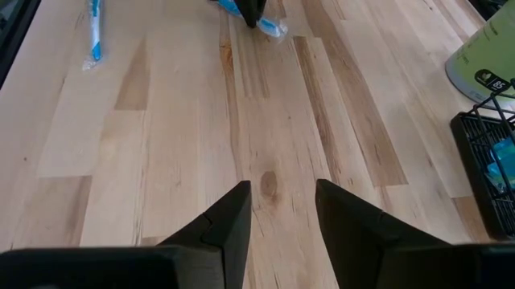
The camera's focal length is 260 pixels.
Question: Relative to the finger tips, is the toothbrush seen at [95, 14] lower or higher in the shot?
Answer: Higher.

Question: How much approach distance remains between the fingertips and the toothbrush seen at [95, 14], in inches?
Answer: 9.8 in.

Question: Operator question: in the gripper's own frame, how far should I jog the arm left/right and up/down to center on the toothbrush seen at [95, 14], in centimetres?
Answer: Left: 21.3 cm, up: 9.4 cm.

